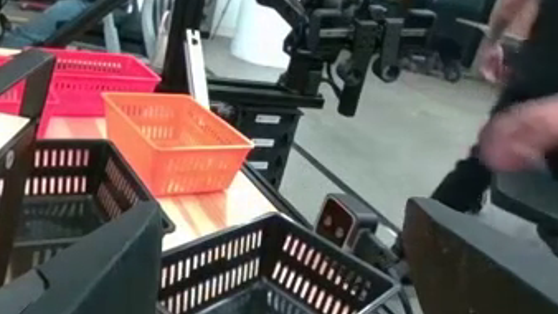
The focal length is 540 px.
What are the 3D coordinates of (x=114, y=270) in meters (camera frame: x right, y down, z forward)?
(-0.024, 0.016, 0.076)

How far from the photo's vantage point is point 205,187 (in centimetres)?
58.0

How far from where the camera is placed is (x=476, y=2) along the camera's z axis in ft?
13.817

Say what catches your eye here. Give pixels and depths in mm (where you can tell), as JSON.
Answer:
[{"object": "orange basket", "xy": [175, 139]}, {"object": "black basket", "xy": [269, 308], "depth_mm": 415}]

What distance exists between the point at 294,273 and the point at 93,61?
0.477 meters

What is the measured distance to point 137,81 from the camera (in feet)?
2.434

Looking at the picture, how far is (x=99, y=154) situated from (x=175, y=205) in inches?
3.93

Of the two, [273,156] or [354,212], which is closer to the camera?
[354,212]

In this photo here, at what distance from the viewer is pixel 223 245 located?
0.396 m

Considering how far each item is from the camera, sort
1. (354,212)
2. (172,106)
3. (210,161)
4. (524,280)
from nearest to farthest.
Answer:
(524,280), (354,212), (210,161), (172,106)

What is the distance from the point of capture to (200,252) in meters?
0.378

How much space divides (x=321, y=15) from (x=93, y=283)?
2.186 ft

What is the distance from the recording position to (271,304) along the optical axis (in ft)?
1.376

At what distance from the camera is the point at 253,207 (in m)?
0.574

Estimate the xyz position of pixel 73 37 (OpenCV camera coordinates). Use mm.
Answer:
(-293, -170, 732)

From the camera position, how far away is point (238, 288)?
0.424 m

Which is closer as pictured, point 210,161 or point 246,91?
point 210,161

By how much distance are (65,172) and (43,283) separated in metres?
0.429
